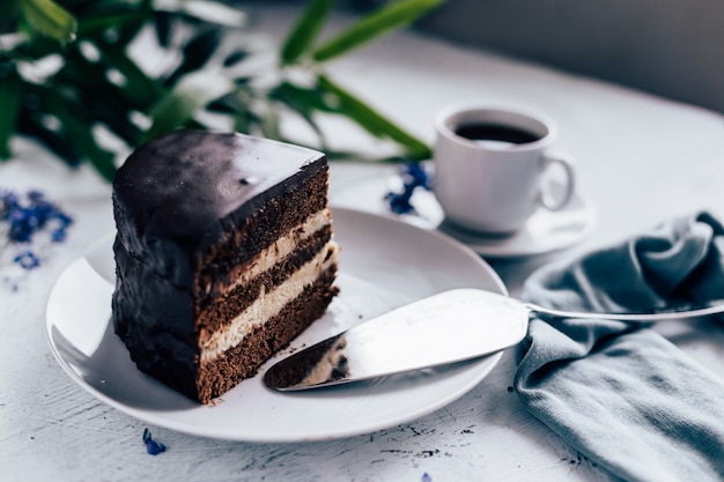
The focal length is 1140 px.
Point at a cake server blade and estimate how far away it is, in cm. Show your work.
Location: (407, 341)
Edge pixels: (266, 378), (527, 309)
Apparent size = √((527 − 266)² + (378 − 309)²) = 270 px
Actual size ≈ 12.2 cm
Depth = focal length × actual size ÷ apparent size = 1140 × 12.2 ÷ 270 = 51.5 cm
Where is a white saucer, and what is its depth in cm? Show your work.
Location: (485, 245)
Edge pixels: (334, 199), (586, 236)
Apparent size = √((586 − 334)² + (236 − 199)²) = 255 px
Actual size ≈ 14.1 cm
Depth = focal length × actual size ÷ apparent size = 1140 × 14.1 ÷ 255 = 63.0 cm
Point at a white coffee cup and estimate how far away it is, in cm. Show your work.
Location: (497, 167)
Edge pixels: (436, 141), (571, 197)
Apparent size = √((571 − 436)² + (197 − 141)²) = 146 px
Actual size ≈ 7.9 cm
Depth = focal length × actual size ÷ apparent size = 1140 × 7.9 ÷ 146 = 61.7 cm
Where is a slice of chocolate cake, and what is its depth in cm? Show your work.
Location: (219, 256)
Edge pixels: (182, 392), (251, 138)
Apparent size = √((251 − 182)² + (392 − 138)²) = 263 px
Actual size ≈ 11.6 cm
Depth = focal length × actual size ÷ apparent size = 1140 × 11.6 ÷ 263 = 50.3 cm
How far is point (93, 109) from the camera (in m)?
0.690
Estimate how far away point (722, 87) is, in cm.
73.9
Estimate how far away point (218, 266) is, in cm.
48.4
